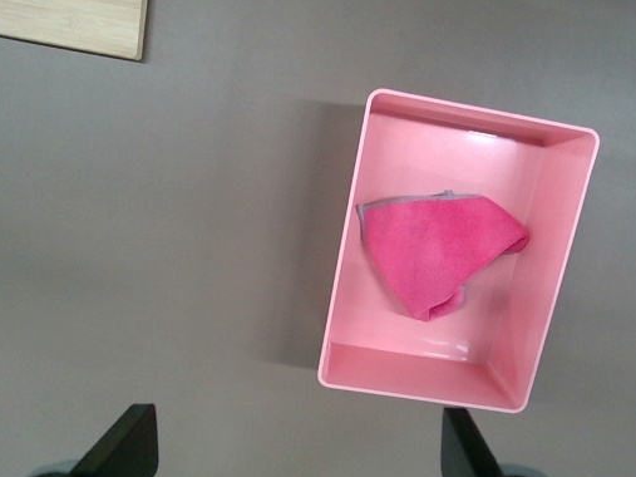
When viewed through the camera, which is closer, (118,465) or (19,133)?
(118,465)

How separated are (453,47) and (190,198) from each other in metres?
0.36

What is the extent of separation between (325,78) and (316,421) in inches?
17.33

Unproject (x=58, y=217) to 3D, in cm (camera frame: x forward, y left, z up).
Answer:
(59.7, 31.4, 2.5)

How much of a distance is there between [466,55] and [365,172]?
17.8 cm

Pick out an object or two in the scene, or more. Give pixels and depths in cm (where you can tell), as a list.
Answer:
- cloth [437, 251]: 57.6 cm
- bin [346, 267]

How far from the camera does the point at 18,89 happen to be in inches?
22.37

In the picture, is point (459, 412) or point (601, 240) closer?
point (459, 412)

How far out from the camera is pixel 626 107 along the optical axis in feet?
1.86

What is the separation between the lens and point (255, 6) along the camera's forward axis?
0.55m

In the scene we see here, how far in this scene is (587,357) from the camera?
2.069 ft

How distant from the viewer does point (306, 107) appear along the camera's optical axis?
22.50 inches

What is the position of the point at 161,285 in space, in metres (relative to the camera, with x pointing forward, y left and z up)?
(0.614, 0.196, -0.059)

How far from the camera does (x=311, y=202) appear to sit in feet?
1.95

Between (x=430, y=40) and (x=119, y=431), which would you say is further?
(x=430, y=40)

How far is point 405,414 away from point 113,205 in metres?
0.46

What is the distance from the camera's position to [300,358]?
0.63 m

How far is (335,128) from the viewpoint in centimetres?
57.7
